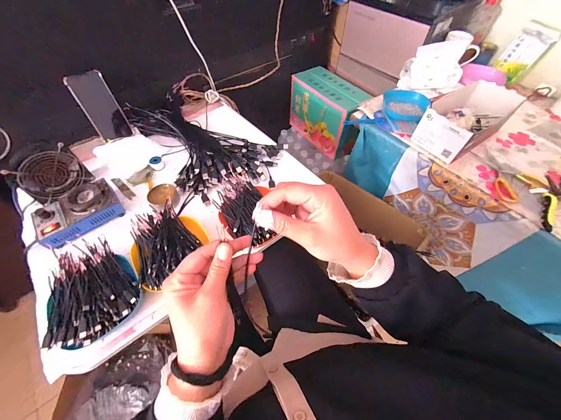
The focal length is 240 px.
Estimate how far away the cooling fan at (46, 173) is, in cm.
52.9
